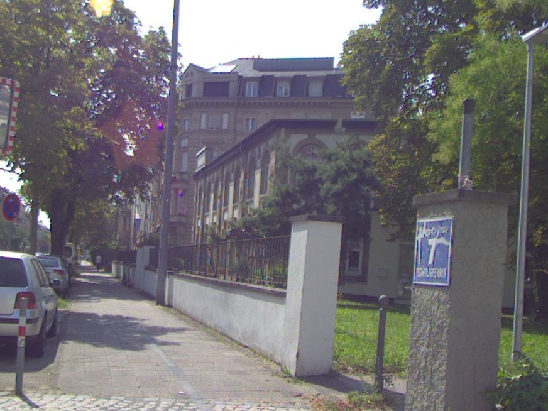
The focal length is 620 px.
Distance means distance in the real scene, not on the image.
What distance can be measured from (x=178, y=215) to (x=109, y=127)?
28688 millimetres

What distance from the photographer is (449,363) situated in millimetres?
4609

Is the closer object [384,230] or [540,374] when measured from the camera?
[540,374]

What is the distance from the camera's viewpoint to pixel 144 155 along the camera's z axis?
30382mm

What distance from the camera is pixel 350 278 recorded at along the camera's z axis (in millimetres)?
26631

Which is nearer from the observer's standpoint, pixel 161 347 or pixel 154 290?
pixel 161 347

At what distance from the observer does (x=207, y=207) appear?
42913 millimetres

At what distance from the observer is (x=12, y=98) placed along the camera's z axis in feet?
19.9

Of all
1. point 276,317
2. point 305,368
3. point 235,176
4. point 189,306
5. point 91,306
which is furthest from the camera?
point 235,176

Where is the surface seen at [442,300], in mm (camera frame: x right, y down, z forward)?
(1219, 674, 4672)

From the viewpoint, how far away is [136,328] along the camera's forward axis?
36.5 ft

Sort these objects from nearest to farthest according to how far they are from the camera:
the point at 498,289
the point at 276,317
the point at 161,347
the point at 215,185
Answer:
1. the point at 276,317
2. the point at 161,347
3. the point at 498,289
4. the point at 215,185

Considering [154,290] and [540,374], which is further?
[154,290]

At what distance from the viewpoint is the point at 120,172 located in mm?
33076

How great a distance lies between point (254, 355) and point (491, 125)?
10.6 metres

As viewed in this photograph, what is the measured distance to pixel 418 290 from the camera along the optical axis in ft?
16.1

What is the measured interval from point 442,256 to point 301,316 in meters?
3.09

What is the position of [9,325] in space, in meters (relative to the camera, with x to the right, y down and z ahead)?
(-2.74, 1.18, 6.06)

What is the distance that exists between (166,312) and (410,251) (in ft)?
35.1

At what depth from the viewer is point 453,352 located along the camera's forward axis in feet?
15.3

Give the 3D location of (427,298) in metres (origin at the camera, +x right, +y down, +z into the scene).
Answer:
(1.15, 0.68, 4.81)

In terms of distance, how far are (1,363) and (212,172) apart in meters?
35.4

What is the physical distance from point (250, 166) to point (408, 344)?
29565 mm
